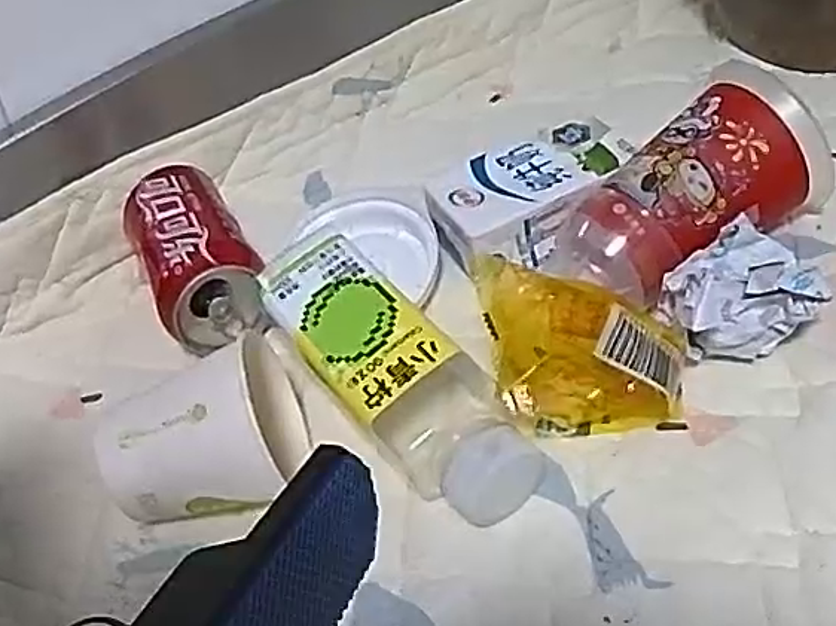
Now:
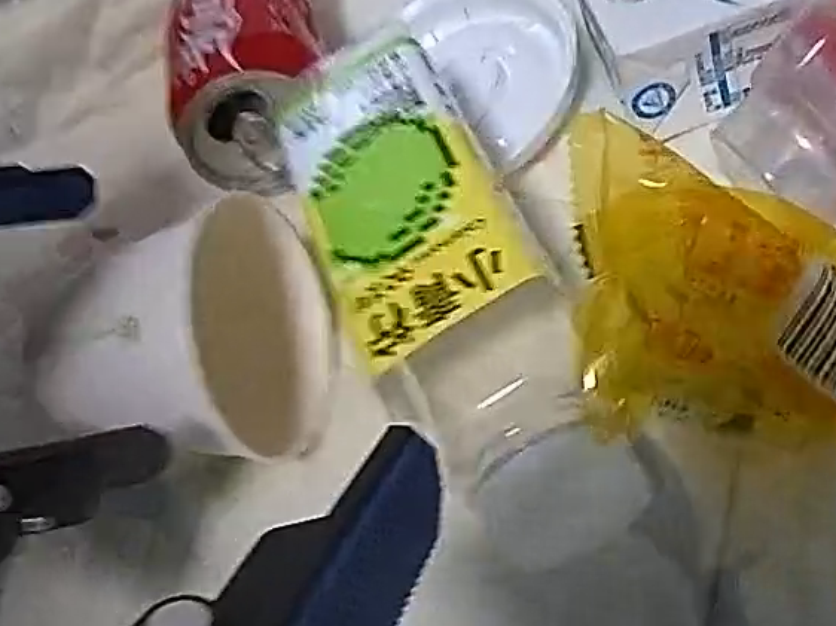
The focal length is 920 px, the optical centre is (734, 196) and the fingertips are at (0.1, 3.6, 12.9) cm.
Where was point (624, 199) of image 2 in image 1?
[510, 295]
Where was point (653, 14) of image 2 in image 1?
[487, 212]
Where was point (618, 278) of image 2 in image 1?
[512, 337]
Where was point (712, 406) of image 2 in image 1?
[566, 421]
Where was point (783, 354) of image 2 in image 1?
[606, 359]
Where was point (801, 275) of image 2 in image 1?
[608, 317]
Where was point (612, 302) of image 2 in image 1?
[511, 350]
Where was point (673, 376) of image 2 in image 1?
[551, 386]
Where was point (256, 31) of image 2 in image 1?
[218, 239]
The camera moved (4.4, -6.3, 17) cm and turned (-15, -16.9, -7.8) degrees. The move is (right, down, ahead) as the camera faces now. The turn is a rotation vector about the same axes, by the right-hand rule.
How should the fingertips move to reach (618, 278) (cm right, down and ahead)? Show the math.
Same point in image 1: (512, 337)
Lens distortion: small
With the camera's turn undone = (512, 337) rotated by (15, 16.9, 7.8) degrees = (788, 81)
Shift in y = 81 - 278 = -197 px
Pixels from centre = 81 - 196 = -115 px
Depth = (focal length * move down - pixels from centre * move ahead) / shift = (920 * (-6.3) - (-115) * 17) / (-197) = (-5796 - (-1955)) / (-197) = -3841 / (-197) = 19.5 cm
Right of the camera = (x - centre x) * depth / focal length = (618 - 734) * 19.5 / 920 = -2.5 cm
Down from the camera = (y - centre y) * depth / focal length = (278 - 196) * 19.5 / 920 = 1.7 cm
From the fingertips = (right, down, depth) - fingertips = (-2.5, 1.7, 19.5) - (0.1, 3.6, 12.9) = (-2.6, -1.9, 6.6) cm
If I closed now, would that point be between the fingertips? no
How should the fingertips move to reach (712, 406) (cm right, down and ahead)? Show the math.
Same point in image 1: (566, 421)
Lens distortion: small
With the camera's turn undone = (566, 421) rotated by (15, 16.9, 7.8) degrees = (829, 168)
Shift in y = 168 - 406 = -238 px
Pixels from centre = 168 - 196 = -28 px
Depth = (focal length * move down - pixels from centre * move ahead) / shift = (920 * (-6.3) - (-28) * 17) / (-238) = (-5796 - (-476)) / (-238) = -5320 / (-238) = 22.4 cm
Right of the camera = (x - centre x) * depth / focal length = (712 - 734) * 22.4 / 920 = -0.5 cm
Down from the camera = (y - centre y) * depth / focal length = (406 - 196) * 22.4 / 920 = 5.1 cm
From the fingertips = (right, down, depth) - fingertips = (-0.5, 5.1, 22.4) - (0.1, 3.6, 12.9) = (-0.6, 1.5, 9.5) cm
If I closed now, would that point be between the fingertips? no
